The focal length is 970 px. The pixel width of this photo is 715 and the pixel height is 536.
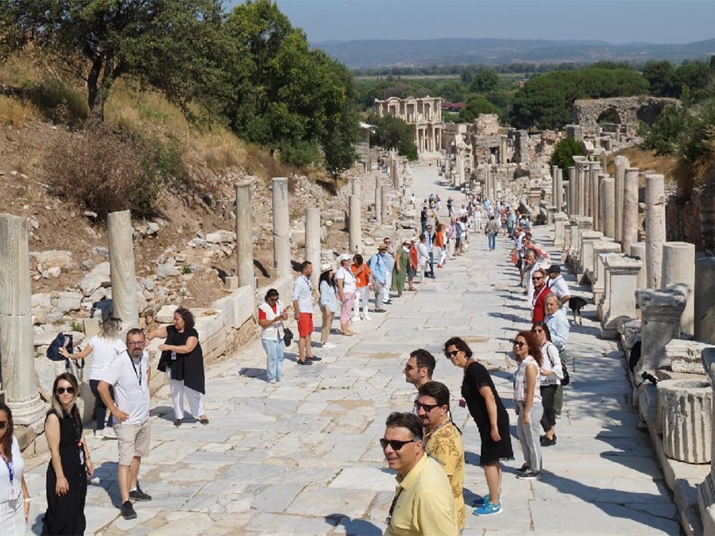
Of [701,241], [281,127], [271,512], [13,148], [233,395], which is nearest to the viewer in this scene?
[271,512]

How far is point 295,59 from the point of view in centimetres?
4115

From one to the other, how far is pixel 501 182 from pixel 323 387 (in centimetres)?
5316

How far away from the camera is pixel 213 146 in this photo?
32078 mm

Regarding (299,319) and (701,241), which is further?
(701,241)

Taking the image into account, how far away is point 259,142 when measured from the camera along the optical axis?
39.8 metres

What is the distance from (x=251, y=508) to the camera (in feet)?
26.2

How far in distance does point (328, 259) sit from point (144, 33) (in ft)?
23.1

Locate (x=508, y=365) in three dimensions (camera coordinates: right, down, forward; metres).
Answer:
(2.09, 1.36, 13.52)

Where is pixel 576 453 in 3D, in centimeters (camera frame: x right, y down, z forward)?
(207, 176, 922)

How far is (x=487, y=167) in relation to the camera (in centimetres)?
6025

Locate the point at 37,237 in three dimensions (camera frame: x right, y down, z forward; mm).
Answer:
(-6082, -589, 18496)

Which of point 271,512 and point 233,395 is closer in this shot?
point 271,512

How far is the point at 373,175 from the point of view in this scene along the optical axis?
70754 millimetres

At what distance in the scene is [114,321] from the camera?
9.13 metres

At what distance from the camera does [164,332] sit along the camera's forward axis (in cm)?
1131

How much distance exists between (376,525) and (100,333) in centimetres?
339

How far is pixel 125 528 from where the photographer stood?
7635mm

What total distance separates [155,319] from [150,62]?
9.81 m

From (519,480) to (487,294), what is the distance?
12755 mm

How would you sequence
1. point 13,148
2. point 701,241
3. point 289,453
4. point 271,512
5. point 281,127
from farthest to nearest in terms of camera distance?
point 281,127 → point 701,241 → point 13,148 → point 289,453 → point 271,512

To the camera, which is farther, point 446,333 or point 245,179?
point 245,179

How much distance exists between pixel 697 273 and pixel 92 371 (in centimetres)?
685
